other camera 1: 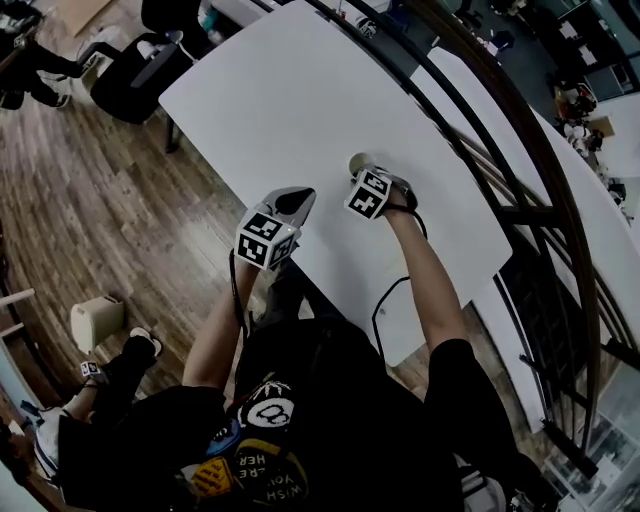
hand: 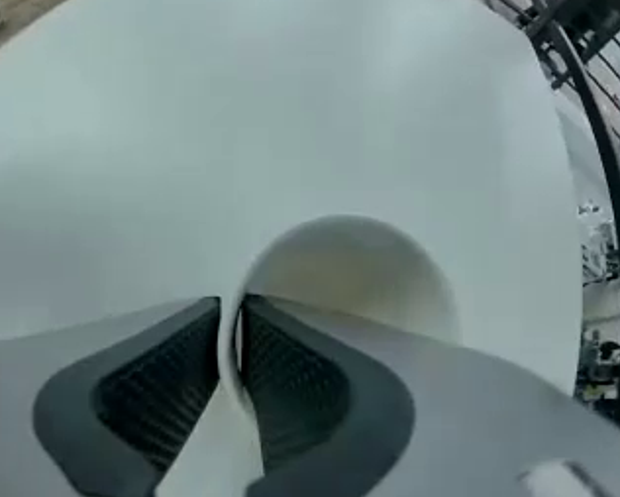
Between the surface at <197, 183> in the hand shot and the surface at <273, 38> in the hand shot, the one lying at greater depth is the surface at <273, 38> in the hand shot.
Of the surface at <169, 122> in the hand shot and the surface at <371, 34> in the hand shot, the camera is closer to the surface at <169, 122> in the hand shot.
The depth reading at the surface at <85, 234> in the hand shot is 15 cm.
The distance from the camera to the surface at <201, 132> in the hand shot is 19 cm.
